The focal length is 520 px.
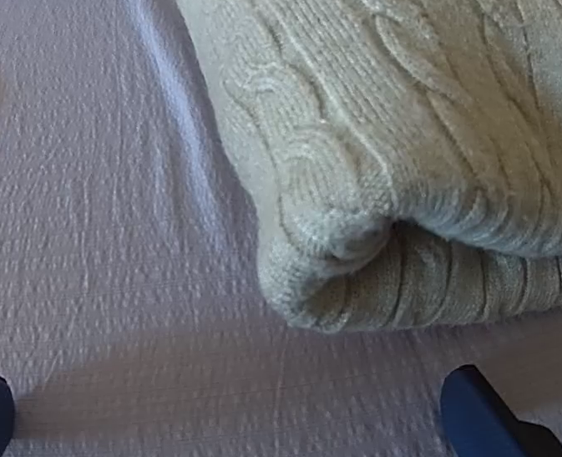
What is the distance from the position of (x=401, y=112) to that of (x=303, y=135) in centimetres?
1.6

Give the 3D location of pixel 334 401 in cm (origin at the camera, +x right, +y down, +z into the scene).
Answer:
(1.3, 3.9, 11.1)

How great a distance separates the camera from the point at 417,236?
0.309ft

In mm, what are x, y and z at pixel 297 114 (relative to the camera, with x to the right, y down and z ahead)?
(3, -19, 83)

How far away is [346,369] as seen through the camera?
11.5cm

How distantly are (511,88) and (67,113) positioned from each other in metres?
0.136

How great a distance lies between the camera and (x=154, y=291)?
4.85 inches

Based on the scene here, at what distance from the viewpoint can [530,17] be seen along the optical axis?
95mm

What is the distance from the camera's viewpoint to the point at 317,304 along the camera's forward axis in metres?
0.089

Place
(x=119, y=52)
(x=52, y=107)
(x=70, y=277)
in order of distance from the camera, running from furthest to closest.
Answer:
(x=119, y=52), (x=52, y=107), (x=70, y=277)

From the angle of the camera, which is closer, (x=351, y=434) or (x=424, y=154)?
(x=424, y=154)

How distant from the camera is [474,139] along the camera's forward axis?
0.258ft

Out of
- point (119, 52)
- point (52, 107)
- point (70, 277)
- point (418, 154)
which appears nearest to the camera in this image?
point (418, 154)

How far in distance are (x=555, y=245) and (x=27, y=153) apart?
0.488ft

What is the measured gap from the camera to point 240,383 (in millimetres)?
112

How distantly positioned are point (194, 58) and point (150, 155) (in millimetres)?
49

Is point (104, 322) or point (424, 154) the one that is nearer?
point (424, 154)

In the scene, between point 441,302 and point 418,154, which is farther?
point 441,302

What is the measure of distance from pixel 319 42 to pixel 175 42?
0.360ft

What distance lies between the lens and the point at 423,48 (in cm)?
8.5

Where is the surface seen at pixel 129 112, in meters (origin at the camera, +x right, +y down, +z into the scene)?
(-0.049, -0.038, 0.160)

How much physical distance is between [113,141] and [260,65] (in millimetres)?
78

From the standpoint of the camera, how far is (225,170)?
5.75 inches
